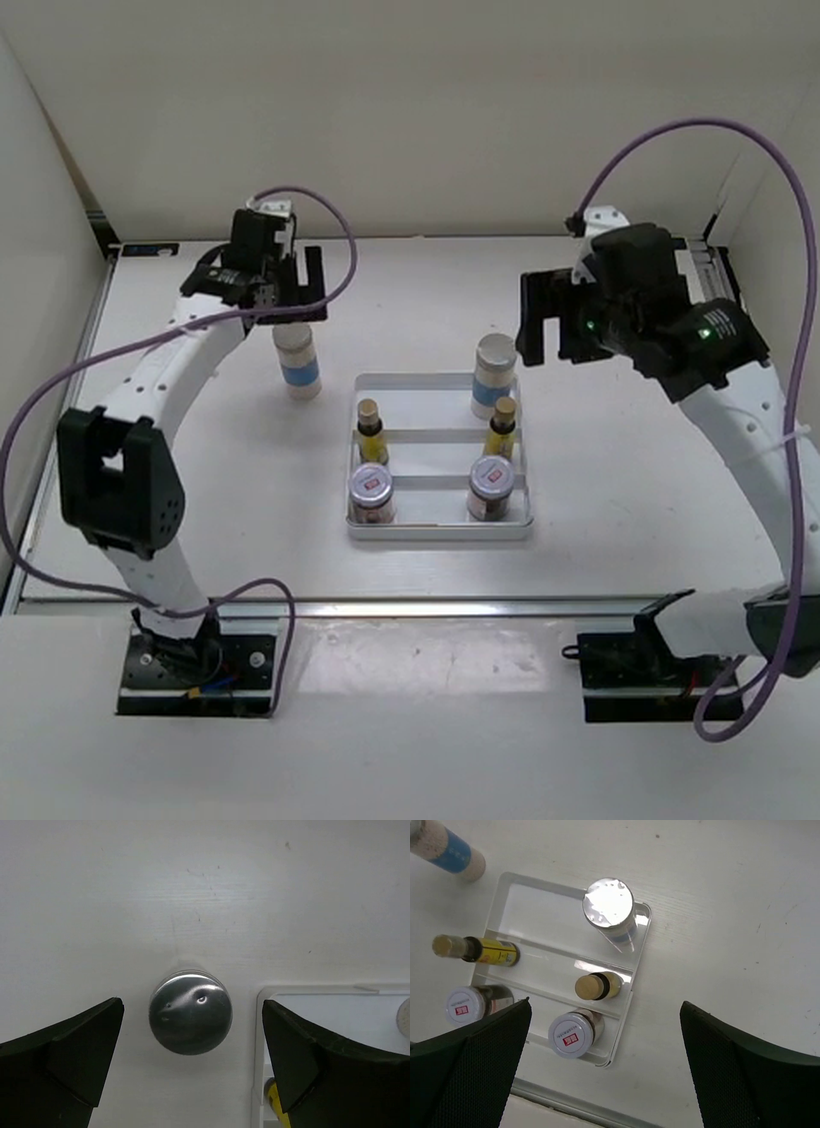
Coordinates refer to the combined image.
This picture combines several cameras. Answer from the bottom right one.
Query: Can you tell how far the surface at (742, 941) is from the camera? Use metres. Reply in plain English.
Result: The camera's distance to the surface at (742, 941) comes out to 0.409 meters.
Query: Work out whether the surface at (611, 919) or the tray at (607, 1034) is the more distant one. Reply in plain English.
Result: Out of the surface at (611, 919) and the tray at (607, 1034), the one further from the camera is the tray at (607, 1034).
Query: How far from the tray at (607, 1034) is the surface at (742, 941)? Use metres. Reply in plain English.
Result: A string stretched from the surface at (742, 941) to the tray at (607, 1034) would measure 0.273 meters.
